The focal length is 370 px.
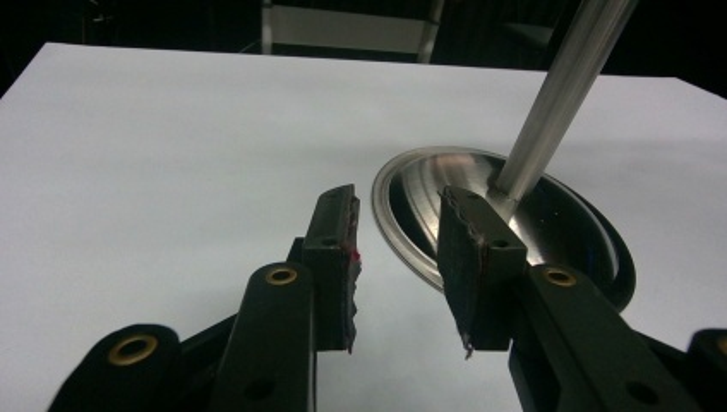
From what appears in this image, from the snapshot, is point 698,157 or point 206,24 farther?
point 206,24

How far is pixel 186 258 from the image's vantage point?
15.8 centimetres

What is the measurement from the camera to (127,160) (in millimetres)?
202

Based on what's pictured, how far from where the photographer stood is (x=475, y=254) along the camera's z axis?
78mm

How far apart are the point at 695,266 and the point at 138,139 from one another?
33.2cm

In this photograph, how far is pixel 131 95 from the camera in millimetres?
256

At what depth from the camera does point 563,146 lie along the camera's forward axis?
30.9 centimetres

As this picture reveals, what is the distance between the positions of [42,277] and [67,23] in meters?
1.320

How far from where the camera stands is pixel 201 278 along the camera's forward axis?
0.151m

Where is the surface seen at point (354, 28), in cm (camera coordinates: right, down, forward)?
(-4.1, -76.6, 159.8)

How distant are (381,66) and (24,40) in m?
1.245

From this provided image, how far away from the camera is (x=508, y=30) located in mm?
1617

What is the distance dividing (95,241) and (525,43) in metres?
1.717

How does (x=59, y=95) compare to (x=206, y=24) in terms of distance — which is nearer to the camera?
(x=59, y=95)

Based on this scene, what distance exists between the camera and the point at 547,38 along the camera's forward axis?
1531 mm

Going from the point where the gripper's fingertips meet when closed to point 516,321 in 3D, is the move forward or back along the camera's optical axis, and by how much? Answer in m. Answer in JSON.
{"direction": "back", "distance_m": 0.036}

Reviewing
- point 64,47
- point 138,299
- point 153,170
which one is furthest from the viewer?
point 64,47

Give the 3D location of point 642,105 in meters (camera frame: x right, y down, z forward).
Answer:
(0.330, -0.120, 0.438)

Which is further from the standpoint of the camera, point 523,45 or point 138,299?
point 523,45

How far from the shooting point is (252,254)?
0.165 m

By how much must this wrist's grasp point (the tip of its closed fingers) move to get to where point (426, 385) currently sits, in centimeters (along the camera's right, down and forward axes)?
(1.2, 6.2, 2.0)

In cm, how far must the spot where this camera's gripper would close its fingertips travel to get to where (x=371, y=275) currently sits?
6.3

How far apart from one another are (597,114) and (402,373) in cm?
38.0

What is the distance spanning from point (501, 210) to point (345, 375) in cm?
12.4

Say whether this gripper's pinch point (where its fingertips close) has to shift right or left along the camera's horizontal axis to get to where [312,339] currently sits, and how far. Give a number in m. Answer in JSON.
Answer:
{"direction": "left", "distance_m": 0.018}

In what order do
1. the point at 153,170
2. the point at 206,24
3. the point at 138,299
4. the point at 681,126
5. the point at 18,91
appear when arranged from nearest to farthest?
1. the point at 138,299
2. the point at 153,170
3. the point at 18,91
4. the point at 681,126
5. the point at 206,24

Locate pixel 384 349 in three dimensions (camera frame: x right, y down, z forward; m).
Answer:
(0.008, 0.054, 0.140)
